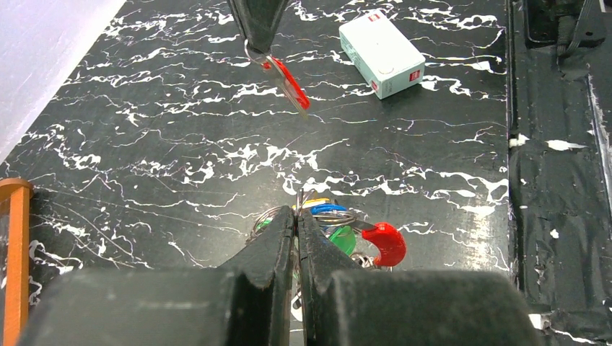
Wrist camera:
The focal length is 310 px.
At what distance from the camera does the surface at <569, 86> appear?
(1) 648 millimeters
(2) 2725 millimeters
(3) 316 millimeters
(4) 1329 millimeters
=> 3
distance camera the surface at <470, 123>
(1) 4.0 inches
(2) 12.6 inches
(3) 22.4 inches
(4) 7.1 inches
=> 2
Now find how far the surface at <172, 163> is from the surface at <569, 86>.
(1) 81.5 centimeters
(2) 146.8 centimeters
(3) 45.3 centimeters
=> 3
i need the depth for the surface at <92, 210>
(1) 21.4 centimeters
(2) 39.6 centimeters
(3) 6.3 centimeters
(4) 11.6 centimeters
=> 2
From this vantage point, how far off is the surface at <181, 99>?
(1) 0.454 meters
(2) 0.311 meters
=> 1
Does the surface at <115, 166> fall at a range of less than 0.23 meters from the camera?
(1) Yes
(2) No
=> 2
